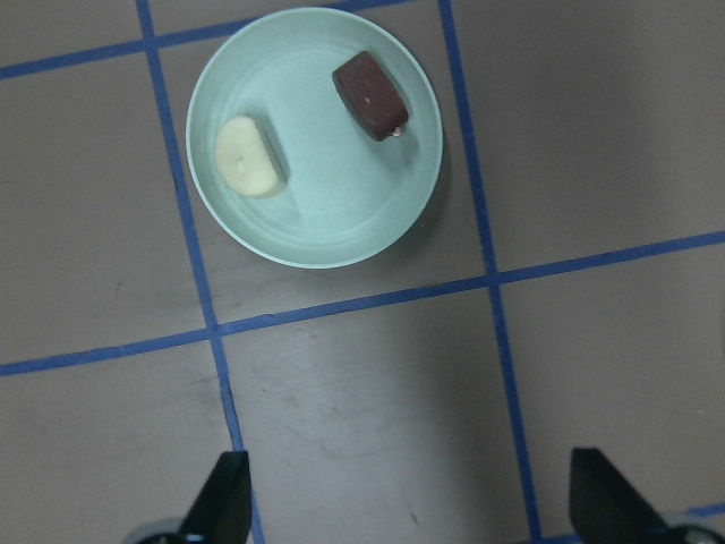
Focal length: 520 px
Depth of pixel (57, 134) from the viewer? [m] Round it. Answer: 0.43 m
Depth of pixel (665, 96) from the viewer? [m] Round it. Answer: 0.43 m
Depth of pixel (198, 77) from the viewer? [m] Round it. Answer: 0.43 m
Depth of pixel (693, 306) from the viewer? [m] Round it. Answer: 0.45 m
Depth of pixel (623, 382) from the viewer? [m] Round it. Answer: 0.45 m
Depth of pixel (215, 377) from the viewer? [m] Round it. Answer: 0.45 m
